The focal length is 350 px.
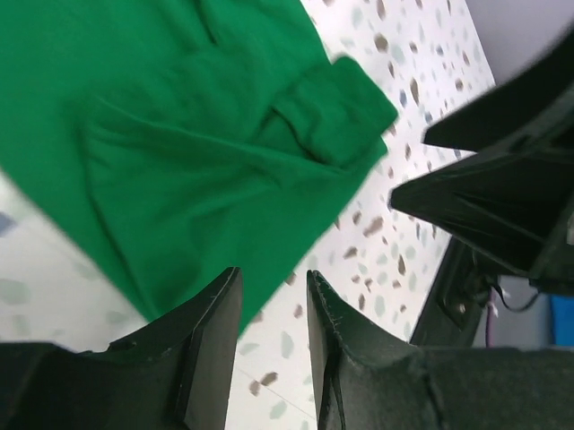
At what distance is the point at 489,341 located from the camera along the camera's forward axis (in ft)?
1.580

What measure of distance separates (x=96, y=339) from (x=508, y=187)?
0.211m

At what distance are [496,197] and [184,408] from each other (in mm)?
156

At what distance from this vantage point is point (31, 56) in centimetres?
15.5

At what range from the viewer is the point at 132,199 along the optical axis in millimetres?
181

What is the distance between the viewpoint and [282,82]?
24.5 cm

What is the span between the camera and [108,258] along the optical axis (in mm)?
175

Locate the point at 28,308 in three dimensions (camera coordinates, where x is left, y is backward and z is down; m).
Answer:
(0.122, -0.159, 0.042)

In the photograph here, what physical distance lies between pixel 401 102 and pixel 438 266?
0.188m

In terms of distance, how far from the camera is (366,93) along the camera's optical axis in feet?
0.816

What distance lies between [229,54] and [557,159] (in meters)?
0.181

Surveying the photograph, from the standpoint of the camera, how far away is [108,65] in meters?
0.174

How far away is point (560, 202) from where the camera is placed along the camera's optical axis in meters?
0.144

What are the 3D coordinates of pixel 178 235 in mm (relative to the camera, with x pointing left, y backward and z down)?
(63, -193, 10)

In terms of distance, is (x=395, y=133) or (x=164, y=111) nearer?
(x=164, y=111)

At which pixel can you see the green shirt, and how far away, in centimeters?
[179, 161], 18.9 centimeters

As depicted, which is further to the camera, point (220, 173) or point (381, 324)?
point (381, 324)

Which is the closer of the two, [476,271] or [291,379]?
[291,379]
